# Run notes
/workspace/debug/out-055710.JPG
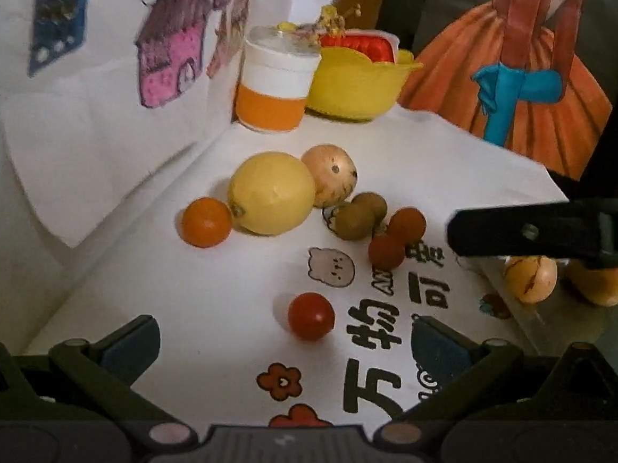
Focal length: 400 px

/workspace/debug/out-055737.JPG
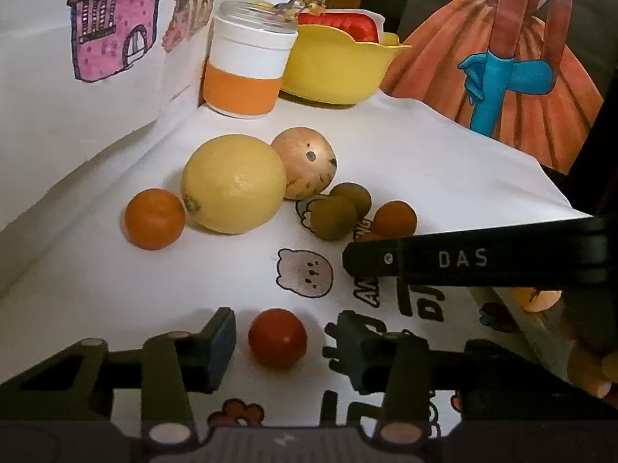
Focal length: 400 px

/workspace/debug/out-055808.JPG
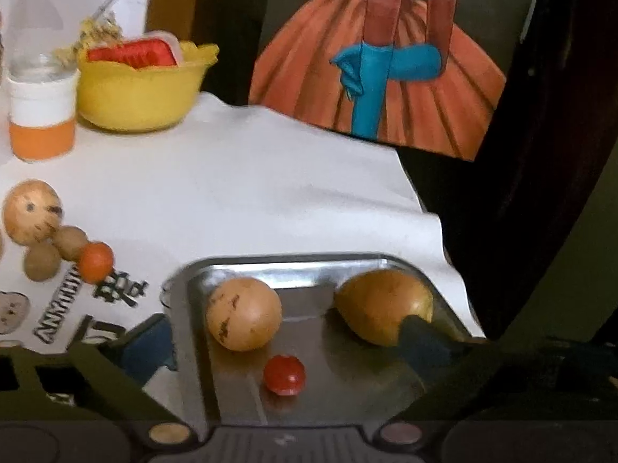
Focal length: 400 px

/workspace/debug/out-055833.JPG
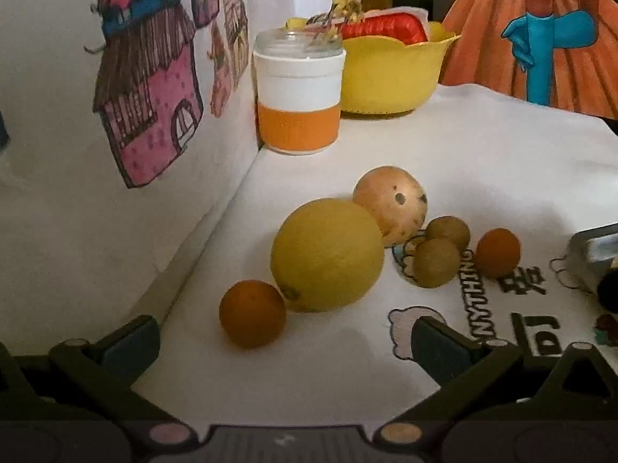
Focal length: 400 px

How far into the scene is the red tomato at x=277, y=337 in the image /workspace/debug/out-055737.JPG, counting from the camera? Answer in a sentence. I'd say 15.5 centimetres.
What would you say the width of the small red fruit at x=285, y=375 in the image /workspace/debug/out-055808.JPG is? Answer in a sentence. It measures about 2.5 centimetres.
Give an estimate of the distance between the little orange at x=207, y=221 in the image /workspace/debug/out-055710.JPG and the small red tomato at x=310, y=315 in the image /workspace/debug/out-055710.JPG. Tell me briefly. About 8.9 centimetres apart.
